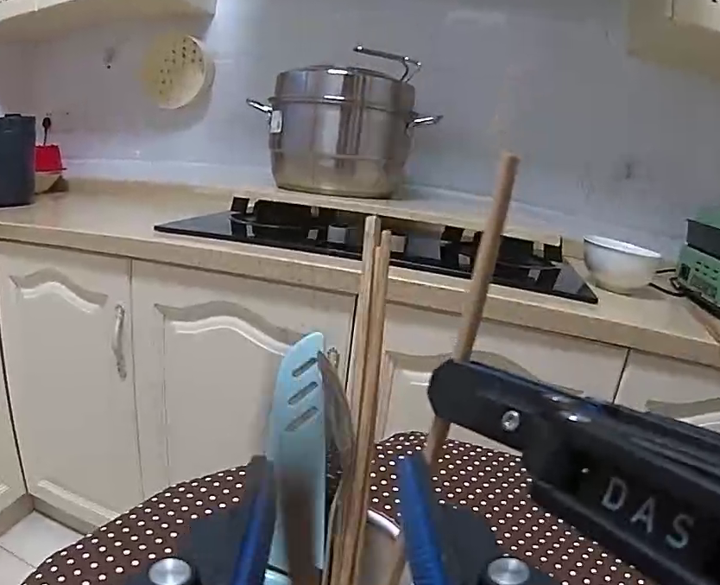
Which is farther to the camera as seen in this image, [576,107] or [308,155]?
[576,107]

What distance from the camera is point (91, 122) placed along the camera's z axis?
1428 mm

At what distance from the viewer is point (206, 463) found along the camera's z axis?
0.91m

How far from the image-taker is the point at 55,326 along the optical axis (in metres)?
0.93

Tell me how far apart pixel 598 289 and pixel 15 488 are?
4.501 feet

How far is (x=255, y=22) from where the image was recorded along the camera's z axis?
49.32 inches

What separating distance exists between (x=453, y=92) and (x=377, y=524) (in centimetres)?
114.9

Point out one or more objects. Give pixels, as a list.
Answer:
- stick (489, 260)
- light blue slotted spatula (300, 417)

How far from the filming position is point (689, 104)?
1.02 meters

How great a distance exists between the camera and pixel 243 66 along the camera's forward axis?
4.225ft

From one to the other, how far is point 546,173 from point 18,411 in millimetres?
1347

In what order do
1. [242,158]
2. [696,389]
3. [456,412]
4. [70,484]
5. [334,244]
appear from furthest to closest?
[242,158] → [70,484] → [334,244] → [696,389] → [456,412]

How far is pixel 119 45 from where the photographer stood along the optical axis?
1.35 metres

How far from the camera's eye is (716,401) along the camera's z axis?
65.9 cm

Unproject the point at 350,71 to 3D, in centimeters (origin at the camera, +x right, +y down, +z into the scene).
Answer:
(-1.4, -39.8, 90.2)

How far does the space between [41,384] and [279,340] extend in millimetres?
594

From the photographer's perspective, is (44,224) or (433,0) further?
(433,0)

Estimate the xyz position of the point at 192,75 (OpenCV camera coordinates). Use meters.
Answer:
(-0.442, -0.594, 1.310)
